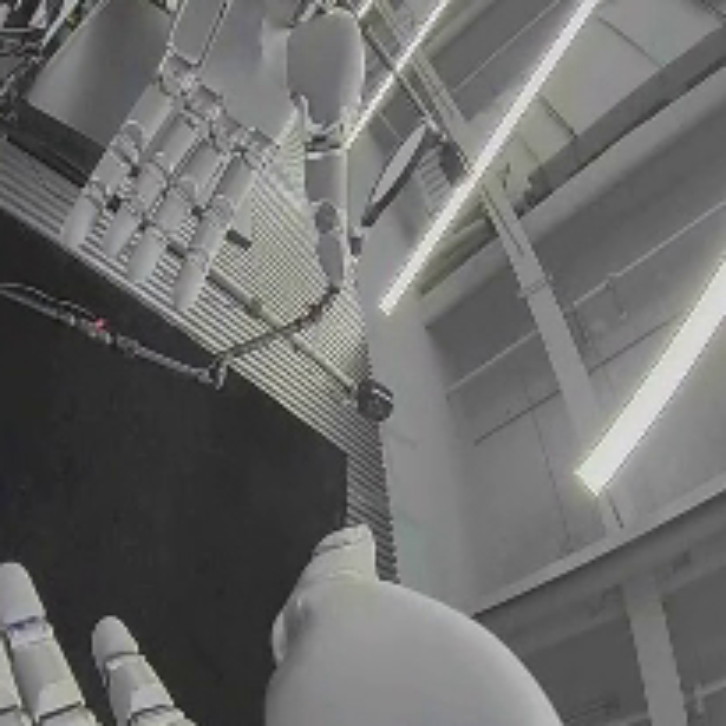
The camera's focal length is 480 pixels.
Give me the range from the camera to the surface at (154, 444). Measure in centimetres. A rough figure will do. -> About 100 centimetres.
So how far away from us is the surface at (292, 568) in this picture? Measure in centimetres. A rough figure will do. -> About 123 centimetres.
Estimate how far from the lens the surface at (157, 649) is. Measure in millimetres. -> About 836 millimetres.
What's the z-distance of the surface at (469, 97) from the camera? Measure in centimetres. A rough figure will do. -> About 432 centimetres.
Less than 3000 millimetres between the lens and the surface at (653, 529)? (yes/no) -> Yes.
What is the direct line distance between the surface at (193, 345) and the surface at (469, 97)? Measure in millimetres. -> About 3959 millimetres.
